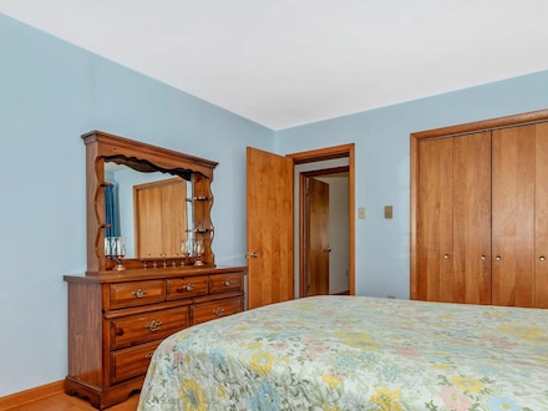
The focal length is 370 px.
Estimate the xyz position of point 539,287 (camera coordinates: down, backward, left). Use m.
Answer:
(0.68, -3.12, -2.16)

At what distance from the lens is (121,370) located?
221 centimetres

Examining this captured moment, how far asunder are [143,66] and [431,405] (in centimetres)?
295

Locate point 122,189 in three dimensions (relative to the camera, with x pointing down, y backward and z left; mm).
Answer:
(-109, -2769, 1135)

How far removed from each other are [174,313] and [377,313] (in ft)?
5.06

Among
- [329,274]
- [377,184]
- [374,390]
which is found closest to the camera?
[374,390]

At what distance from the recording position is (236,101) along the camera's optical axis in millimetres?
3700

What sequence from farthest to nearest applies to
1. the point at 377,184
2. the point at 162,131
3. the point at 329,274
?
the point at 329,274
the point at 377,184
the point at 162,131

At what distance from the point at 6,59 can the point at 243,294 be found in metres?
2.39

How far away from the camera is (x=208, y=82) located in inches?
129

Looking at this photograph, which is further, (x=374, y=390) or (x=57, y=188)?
(x=57, y=188)

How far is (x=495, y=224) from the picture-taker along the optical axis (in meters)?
3.32

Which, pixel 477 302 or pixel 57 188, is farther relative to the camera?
pixel 477 302

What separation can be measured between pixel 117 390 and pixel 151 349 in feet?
1.05

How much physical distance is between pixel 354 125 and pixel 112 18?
2540mm

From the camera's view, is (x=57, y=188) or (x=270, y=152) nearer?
(x=57, y=188)

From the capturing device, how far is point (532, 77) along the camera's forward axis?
3243mm

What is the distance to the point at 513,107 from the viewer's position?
3299mm

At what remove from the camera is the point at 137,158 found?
9.25 feet

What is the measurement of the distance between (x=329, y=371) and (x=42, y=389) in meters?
2.16

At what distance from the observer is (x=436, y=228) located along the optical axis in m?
3.59

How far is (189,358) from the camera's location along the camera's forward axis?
3.83 feet

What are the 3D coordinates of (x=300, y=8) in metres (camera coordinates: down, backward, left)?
(-1.13, -2.27, -0.15)
